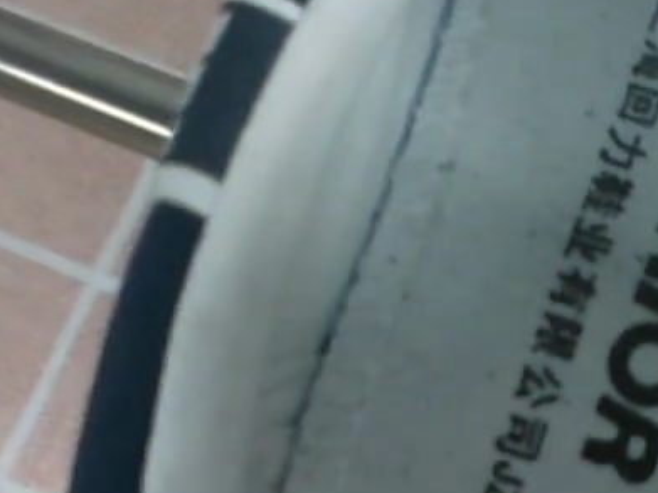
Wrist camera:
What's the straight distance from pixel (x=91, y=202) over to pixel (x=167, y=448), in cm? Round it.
19 cm
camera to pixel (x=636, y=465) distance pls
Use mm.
138 mm
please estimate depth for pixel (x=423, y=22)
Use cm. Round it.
15 cm
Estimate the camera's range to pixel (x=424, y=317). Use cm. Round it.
14 cm
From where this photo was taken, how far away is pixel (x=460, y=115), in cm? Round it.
15 cm
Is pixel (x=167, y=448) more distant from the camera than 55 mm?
yes
